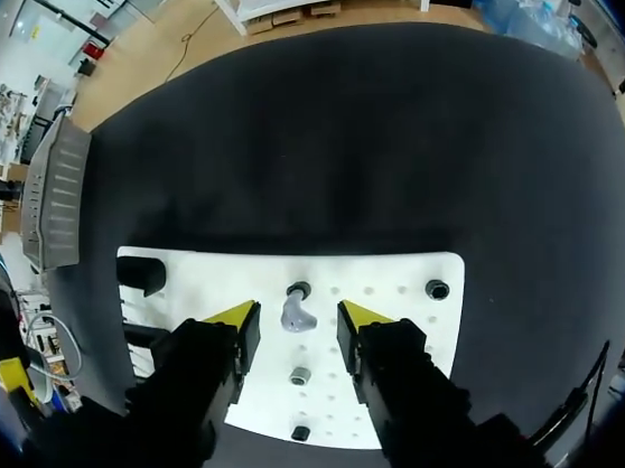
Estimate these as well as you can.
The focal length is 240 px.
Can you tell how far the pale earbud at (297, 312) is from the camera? 11.1 cm
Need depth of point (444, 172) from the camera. 12.8 cm
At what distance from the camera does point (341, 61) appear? 14.6 cm
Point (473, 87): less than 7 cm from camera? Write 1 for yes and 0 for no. 0
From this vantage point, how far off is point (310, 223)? 14.8 cm
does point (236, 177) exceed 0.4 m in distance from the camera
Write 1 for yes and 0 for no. 0
